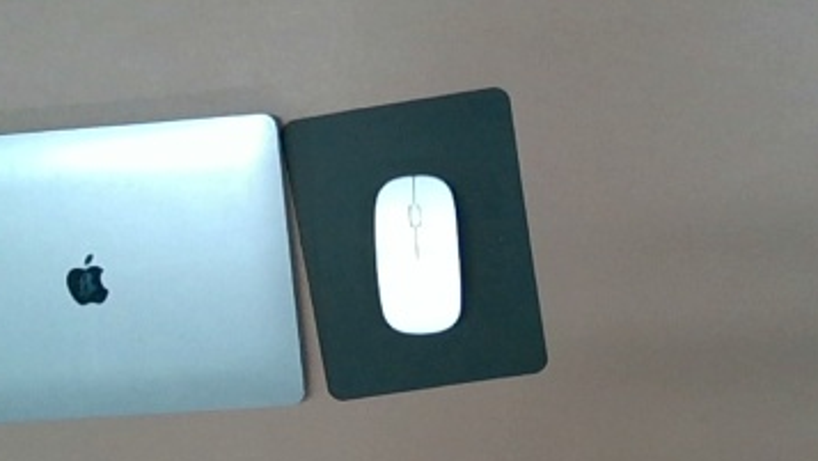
range to the white mouse: 625 mm
length estimate for the white mouse: 111 mm
Euclidean the closed silver laptop at x=79, y=267–the white mouse at x=418, y=258: 249 mm
